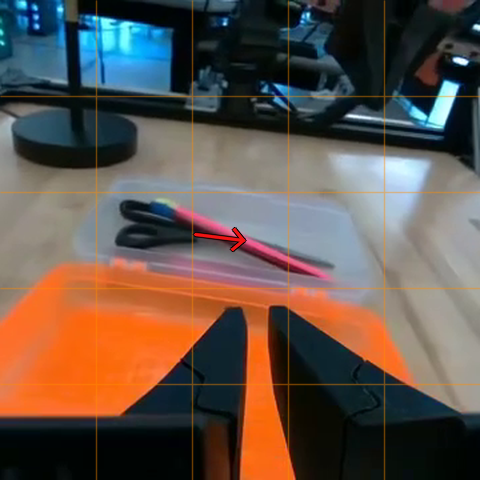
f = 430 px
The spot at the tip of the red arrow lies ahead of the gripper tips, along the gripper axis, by 25.7 cm.
